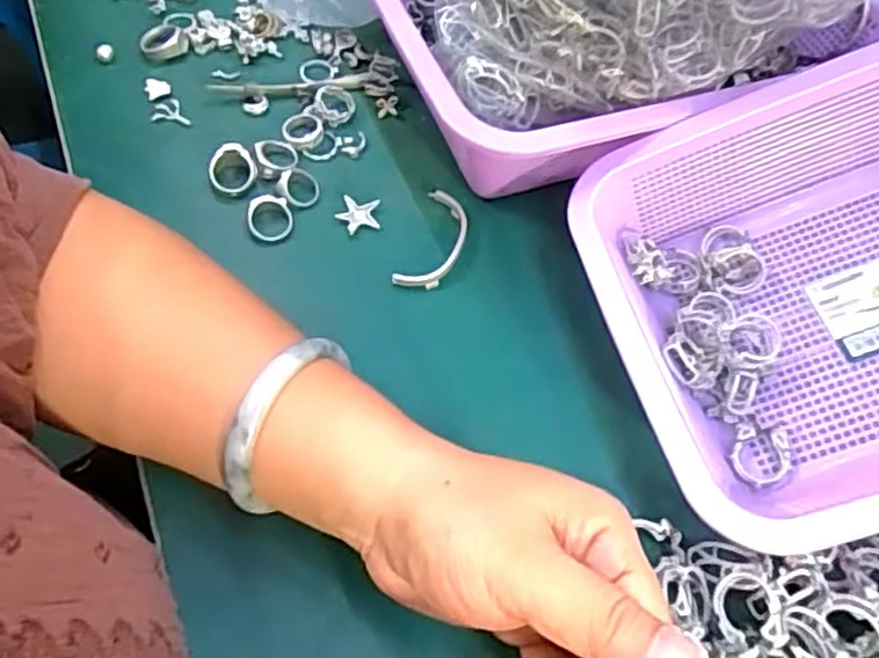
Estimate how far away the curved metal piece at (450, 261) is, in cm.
39.3
